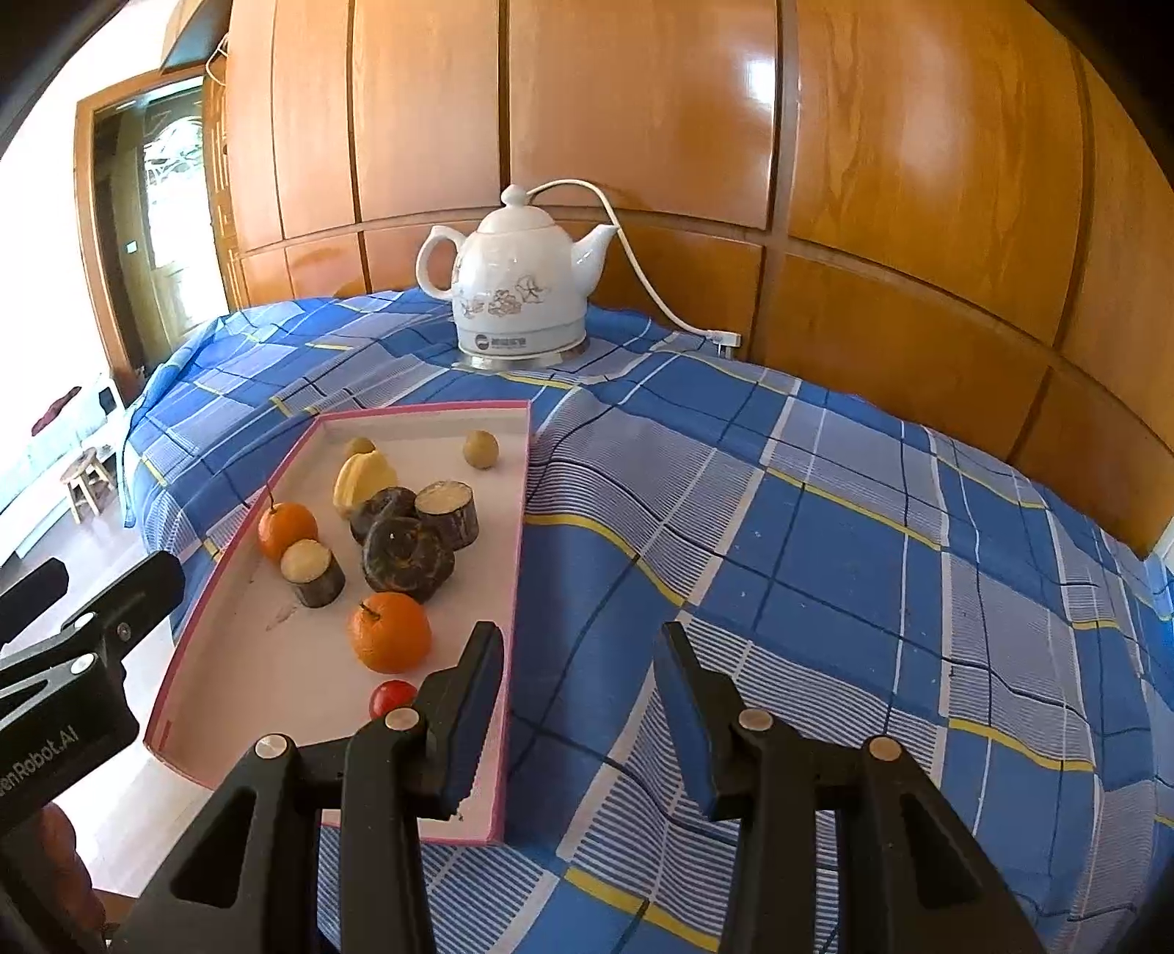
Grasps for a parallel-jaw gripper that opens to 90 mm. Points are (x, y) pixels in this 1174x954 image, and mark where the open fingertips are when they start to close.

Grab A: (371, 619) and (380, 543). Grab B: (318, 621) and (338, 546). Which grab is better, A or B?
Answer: B

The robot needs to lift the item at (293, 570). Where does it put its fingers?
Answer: [[280, 605], [354, 558]]

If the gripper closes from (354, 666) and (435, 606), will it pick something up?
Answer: Yes

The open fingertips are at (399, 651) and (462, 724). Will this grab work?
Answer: No

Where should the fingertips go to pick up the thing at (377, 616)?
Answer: [[401, 704], [407, 586]]

